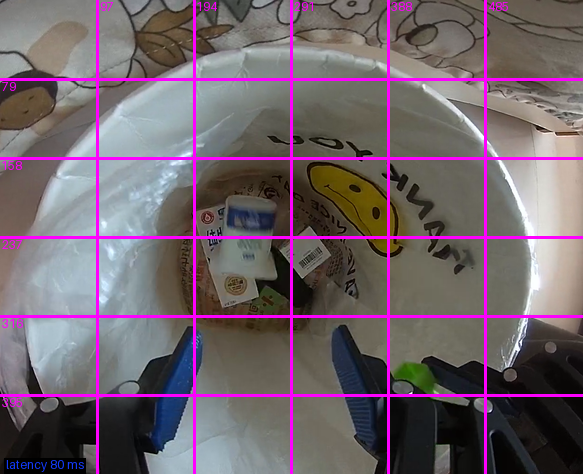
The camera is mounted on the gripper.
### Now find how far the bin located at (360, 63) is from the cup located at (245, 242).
9.3 inches

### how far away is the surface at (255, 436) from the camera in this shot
7.3 inches

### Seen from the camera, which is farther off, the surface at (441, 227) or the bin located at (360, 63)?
The surface at (441, 227)

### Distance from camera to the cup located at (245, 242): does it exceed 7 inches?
Yes

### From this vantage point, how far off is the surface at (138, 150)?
3.2 inches

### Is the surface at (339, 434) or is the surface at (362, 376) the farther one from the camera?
The surface at (339, 434)

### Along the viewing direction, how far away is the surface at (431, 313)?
7.5 inches

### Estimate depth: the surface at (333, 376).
9.6 inches

